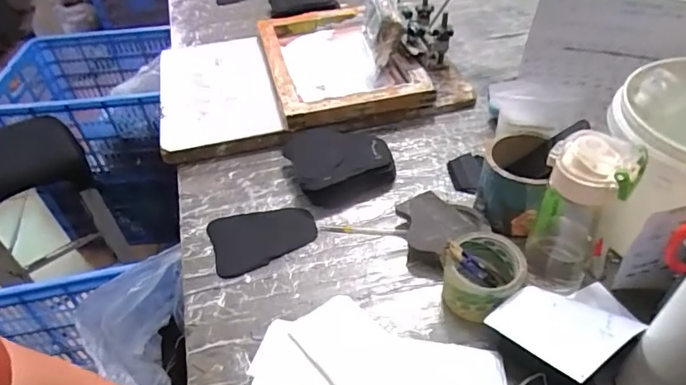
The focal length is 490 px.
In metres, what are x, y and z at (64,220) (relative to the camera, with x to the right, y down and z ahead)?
(-0.873, 0.087, 1.547)

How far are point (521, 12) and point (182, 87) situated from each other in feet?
2.497

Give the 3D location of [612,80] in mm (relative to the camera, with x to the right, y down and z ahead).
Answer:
(372, -155, 683)

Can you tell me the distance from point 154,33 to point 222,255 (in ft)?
3.739

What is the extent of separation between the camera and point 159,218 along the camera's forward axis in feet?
5.250

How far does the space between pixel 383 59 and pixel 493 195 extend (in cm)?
35.6

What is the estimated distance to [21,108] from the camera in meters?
1.279

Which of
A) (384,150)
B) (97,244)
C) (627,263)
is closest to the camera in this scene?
(627,263)

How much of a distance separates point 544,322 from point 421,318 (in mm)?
145

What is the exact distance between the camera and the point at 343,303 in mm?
619

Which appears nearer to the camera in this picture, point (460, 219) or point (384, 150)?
point (460, 219)

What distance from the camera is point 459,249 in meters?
0.587

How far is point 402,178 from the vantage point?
30.68 inches

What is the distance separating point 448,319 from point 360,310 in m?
0.107

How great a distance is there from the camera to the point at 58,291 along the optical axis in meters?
0.869

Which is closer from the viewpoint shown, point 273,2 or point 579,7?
point 579,7

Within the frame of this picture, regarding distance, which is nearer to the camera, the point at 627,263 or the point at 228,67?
the point at 627,263

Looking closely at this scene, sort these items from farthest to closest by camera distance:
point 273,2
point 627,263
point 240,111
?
point 273,2 > point 240,111 > point 627,263

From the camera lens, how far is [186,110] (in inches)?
34.99

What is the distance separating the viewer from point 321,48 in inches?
42.05

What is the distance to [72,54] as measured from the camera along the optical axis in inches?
61.31

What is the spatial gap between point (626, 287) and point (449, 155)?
0.316 metres

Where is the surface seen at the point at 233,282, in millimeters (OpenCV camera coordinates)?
(-143, 118, 645)
